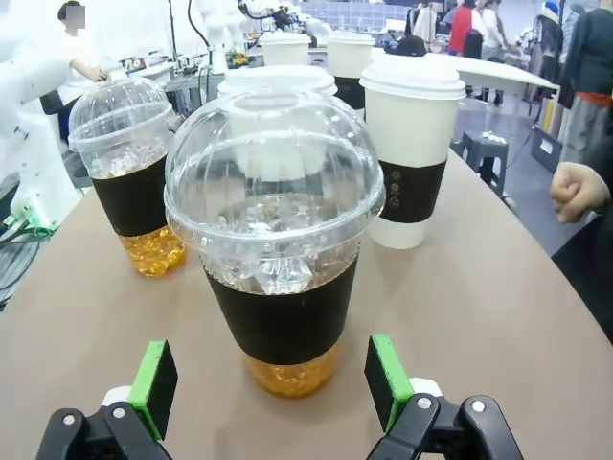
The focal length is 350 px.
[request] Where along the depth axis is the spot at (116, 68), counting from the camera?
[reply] 69.7 inches
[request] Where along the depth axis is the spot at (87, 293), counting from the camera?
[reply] 11.4 inches
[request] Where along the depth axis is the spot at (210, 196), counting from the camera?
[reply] 4.4 inches
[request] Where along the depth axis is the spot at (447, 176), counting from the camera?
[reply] 18.1 inches
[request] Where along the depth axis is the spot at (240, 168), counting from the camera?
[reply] 4.3 inches
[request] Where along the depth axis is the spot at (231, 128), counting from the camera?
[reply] 4.4 inches
